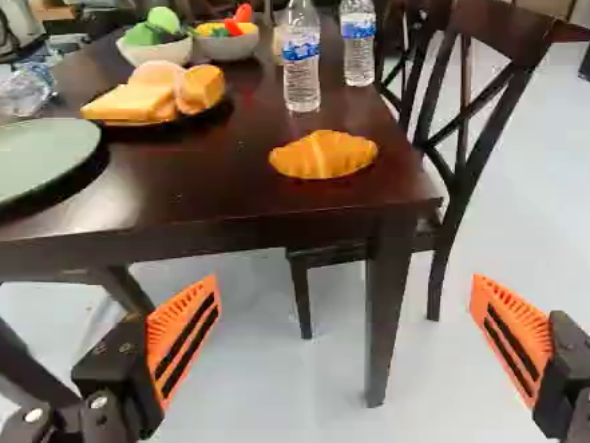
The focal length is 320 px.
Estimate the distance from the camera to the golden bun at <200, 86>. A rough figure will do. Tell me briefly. Around 57cm.
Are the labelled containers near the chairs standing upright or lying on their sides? Standing upright
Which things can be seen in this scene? The scene includes a dark wooden table, chairs, plastic bottles, a croissant, a pale green plate, bread on a dark plate, bowls of colourful food items and an orange-fingered gripper.
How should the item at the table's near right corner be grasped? It should be gripped gently across its narrower dimension so that it is neither crushed nor pushed off the table.
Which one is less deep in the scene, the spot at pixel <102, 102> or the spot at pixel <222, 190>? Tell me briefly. The spot at pixel <222, 190>, I think.
